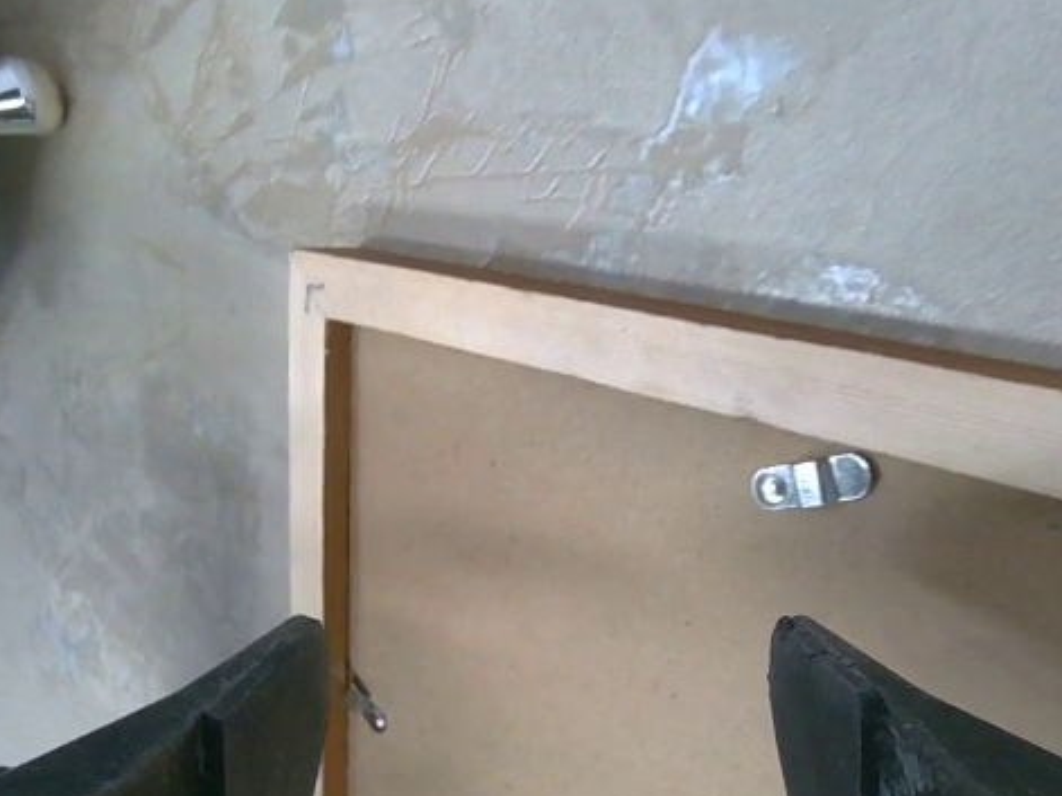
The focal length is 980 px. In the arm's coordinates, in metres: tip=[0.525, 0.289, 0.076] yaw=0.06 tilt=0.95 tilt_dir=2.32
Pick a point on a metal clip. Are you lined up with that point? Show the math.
Metal clip: pixel (790, 485)
Spot straight below the gripper: (726, 575)
Gap right in the image ≈ 0.015 m
Gap up in the image ≈ 0.019 m
Image right, in the arm's axes = (cos(yaw), sin(yaw)) = (cos(0.06), sin(0.06)) = (0.998, 0.060)
Image up, in the arm's axes = (-sin(yaw), cos(yaw)) = (-0.060, 0.998)
Move = gap right × image right + gap up × image up = 0.015 × (0.998, 0.060) + 0.019 × (-0.060, 0.998) = (0.014, 0.020) m
Goal = tip + move = (0.525, 0.289) + (0.014, 0.020) = (0.539, 0.309) m
Distance to move = √(0.014² + 0.020²) = 0.024 m
Lined up (within 0.02 m)? 0.024 ≥ 0.02, so no
